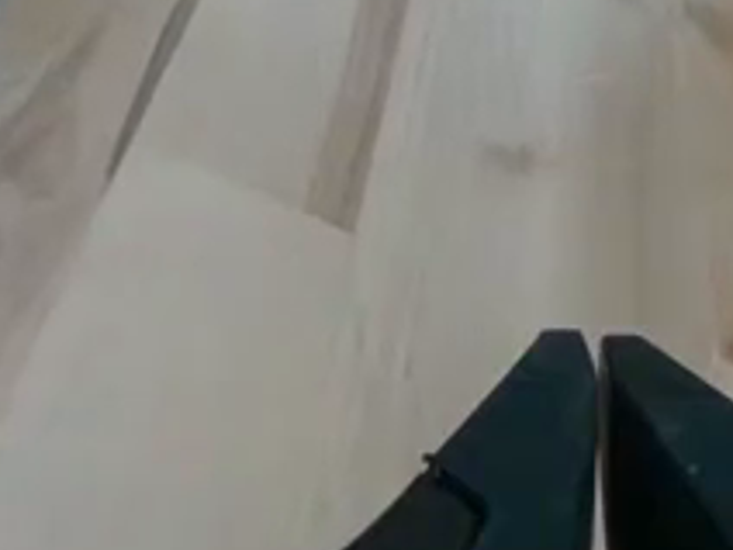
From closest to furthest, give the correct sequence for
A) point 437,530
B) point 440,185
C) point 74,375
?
point 437,530 → point 74,375 → point 440,185

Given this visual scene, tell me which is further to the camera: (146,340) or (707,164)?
(707,164)

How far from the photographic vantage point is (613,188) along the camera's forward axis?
257 millimetres

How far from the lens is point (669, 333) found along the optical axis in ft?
0.772

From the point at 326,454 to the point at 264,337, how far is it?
22mm

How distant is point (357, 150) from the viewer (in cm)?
22.4

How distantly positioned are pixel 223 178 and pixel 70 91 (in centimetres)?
3.0

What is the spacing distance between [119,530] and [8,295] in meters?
0.039

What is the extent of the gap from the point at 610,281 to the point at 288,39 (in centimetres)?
8.5

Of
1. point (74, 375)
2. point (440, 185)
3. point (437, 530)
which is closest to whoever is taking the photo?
point (437, 530)

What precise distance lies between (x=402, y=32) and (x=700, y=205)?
8.6 cm

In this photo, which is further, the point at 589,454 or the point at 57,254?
the point at 57,254

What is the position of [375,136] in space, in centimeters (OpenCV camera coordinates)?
(0.2, -2.8, 22.8)

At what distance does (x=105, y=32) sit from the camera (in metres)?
0.210

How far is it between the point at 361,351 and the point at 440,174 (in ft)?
0.172

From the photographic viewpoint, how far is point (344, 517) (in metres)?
0.173

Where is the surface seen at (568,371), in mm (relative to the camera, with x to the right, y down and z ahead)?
(17, 8, 95)

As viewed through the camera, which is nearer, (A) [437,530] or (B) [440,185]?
(A) [437,530]

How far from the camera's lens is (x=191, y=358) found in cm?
17.7

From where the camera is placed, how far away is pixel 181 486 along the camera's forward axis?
0.539ft

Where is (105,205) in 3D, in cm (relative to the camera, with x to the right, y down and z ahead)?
(-4.2, -1.2, 18.7)

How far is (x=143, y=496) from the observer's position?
16.1 cm

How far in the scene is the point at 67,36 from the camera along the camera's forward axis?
0.204 metres
